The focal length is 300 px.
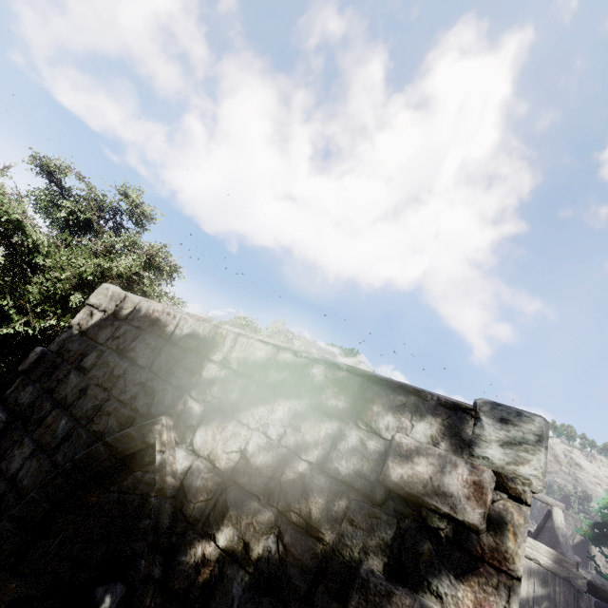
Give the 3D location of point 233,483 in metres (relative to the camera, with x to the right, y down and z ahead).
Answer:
(-0.60, 1.52, 2.57)

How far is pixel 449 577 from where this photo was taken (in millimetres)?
1844

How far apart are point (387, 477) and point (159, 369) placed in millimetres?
2752

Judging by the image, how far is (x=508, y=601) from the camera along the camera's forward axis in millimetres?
1714

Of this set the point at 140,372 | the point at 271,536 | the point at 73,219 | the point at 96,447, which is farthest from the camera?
the point at 73,219

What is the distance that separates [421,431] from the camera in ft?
7.67

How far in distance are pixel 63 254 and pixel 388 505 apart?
970 centimetres

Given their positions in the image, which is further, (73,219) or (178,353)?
(73,219)

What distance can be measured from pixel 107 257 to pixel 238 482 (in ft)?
27.6

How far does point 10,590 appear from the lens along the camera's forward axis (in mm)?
2875

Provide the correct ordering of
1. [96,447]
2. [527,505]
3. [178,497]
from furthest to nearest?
[96,447], [178,497], [527,505]

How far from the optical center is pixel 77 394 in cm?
380

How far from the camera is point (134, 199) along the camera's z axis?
907 centimetres

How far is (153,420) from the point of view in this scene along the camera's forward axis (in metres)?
3.08

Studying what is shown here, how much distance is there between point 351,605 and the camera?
1859 mm

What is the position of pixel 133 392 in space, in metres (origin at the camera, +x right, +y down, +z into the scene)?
(-1.97, 1.03, 3.52)

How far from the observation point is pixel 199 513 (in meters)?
2.52

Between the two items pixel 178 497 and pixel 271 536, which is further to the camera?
pixel 178 497

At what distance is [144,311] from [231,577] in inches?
131

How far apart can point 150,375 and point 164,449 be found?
40.3 inches

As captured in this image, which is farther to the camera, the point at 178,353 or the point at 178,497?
the point at 178,353

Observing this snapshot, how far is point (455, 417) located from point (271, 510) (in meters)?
1.59

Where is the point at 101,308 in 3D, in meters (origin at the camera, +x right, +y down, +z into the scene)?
(-3.15, 0.07, 4.73)
